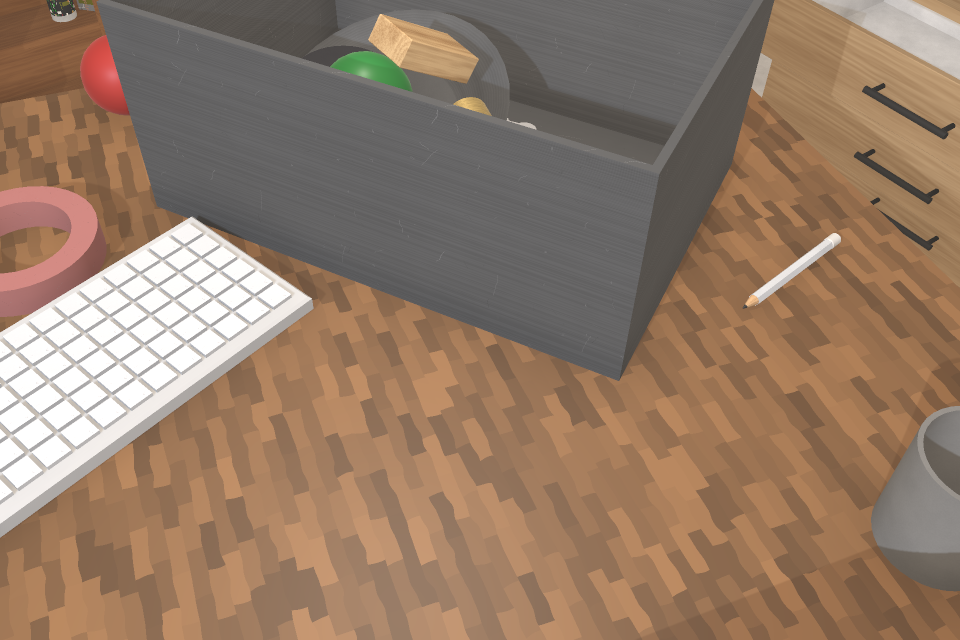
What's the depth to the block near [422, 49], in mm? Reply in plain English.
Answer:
About 655mm from the camera.
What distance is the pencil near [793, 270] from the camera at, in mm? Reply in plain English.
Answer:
About 685mm.
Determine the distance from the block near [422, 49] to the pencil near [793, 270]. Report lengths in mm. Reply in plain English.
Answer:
Estimated: 306mm.
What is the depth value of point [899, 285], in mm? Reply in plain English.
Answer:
I'd say 689mm.
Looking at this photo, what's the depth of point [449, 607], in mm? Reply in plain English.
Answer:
It's 512mm away.
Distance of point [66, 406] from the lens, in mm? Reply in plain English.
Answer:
Roughly 579mm.
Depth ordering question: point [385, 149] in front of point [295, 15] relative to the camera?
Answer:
Yep.
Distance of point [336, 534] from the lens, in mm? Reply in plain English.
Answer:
It's roughly 541mm from the lens.
